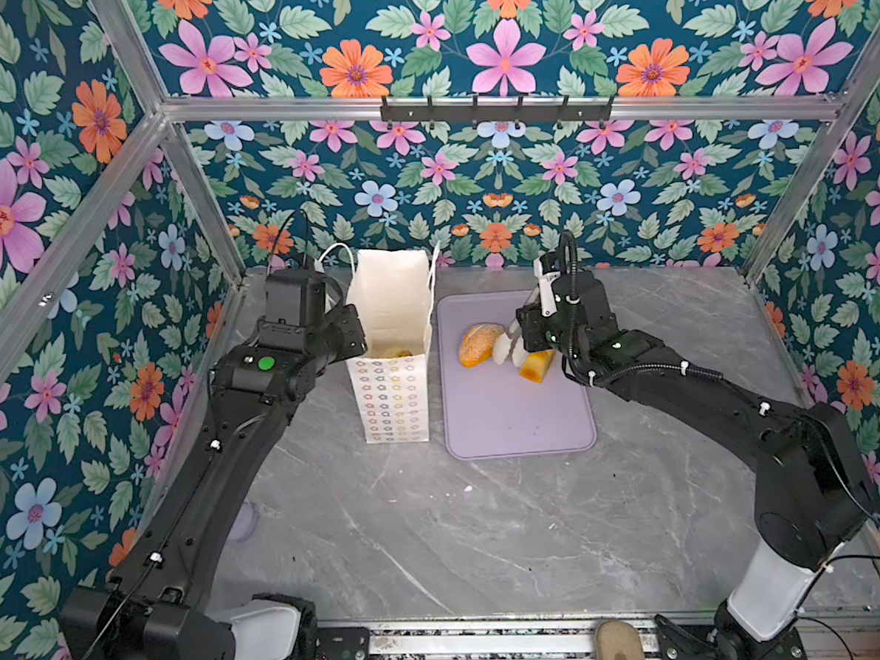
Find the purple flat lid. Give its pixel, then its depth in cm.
(246, 522), 86.2 cm
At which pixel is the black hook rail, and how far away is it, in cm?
(430, 112), 93.1 cm
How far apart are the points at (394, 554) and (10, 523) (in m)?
0.51
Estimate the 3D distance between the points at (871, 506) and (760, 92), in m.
0.73
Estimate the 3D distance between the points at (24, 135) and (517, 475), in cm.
85.9
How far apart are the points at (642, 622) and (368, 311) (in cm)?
66.0
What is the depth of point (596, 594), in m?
0.82
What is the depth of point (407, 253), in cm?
88.3
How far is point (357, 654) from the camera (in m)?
0.76
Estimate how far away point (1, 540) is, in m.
0.67
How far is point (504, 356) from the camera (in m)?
0.99
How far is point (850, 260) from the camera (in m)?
0.97
